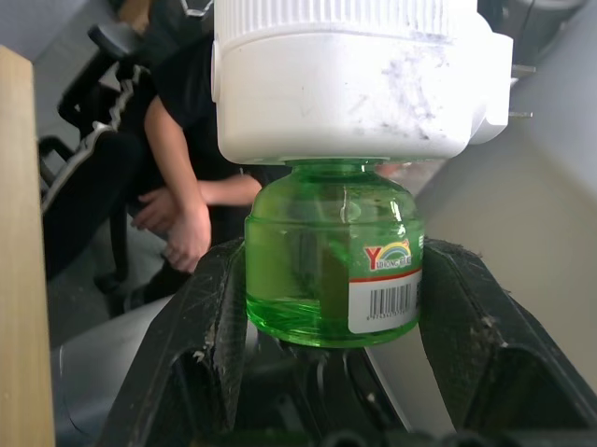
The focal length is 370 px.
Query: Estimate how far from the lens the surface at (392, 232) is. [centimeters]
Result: 7.6cm
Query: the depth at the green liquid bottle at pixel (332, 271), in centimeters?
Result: 7.5cm
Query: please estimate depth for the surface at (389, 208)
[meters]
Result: 0.076m
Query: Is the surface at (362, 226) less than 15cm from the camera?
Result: yes
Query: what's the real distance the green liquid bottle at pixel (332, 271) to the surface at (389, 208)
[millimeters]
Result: 17mm
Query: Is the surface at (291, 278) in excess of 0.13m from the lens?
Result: no
